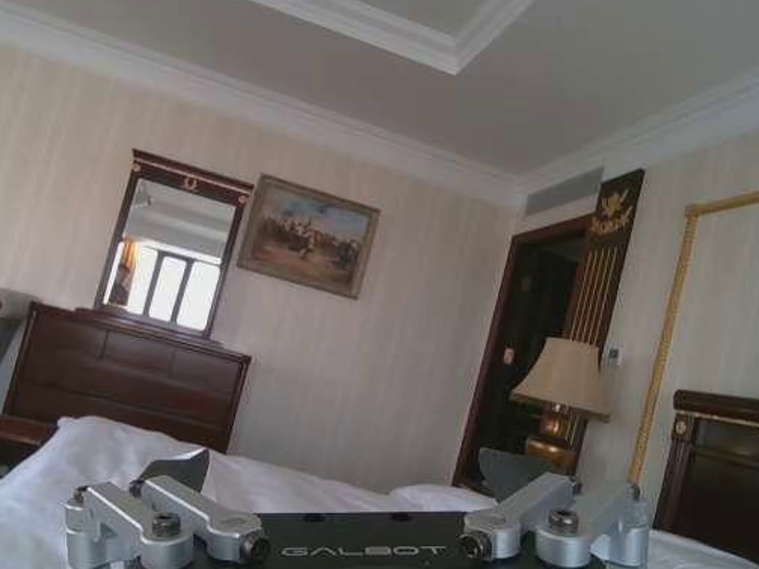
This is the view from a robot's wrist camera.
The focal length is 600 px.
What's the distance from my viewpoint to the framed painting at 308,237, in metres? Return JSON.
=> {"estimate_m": 3.829}
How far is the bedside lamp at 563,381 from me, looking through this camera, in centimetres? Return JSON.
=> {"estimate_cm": 263.8}
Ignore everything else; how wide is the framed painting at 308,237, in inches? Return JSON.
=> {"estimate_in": 31.6}
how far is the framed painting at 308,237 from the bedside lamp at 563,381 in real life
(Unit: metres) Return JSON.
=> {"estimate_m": 1.840}
